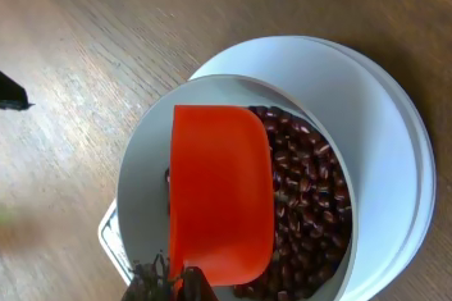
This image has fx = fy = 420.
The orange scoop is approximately 30 millimetres in width.
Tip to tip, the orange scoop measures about 54 millimetres.
